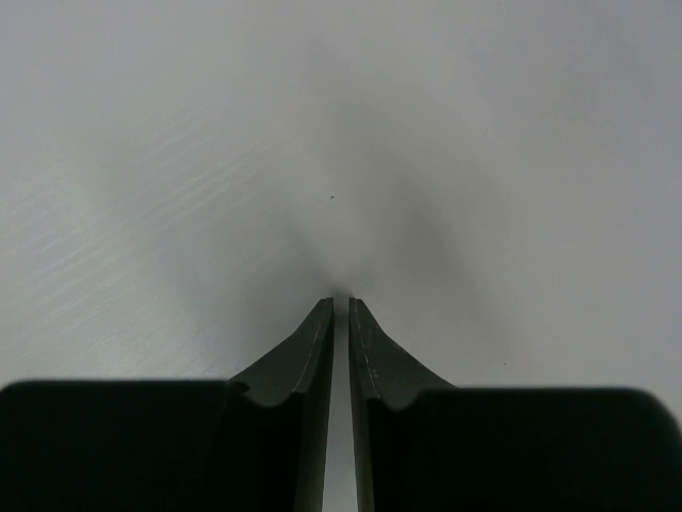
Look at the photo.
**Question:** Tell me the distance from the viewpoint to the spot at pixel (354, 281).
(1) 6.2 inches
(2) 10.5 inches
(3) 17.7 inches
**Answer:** 1

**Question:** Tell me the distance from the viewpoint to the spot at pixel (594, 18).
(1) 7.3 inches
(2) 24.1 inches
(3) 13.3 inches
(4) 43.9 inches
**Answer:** 1

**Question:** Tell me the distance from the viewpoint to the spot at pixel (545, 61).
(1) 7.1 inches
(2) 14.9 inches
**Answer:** 1

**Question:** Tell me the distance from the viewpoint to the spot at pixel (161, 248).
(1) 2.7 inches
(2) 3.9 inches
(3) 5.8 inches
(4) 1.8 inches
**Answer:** 3

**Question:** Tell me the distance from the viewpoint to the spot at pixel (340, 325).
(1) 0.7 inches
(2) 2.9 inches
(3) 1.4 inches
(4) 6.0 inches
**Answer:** 4

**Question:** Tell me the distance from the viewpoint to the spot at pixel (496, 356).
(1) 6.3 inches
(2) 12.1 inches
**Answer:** 1

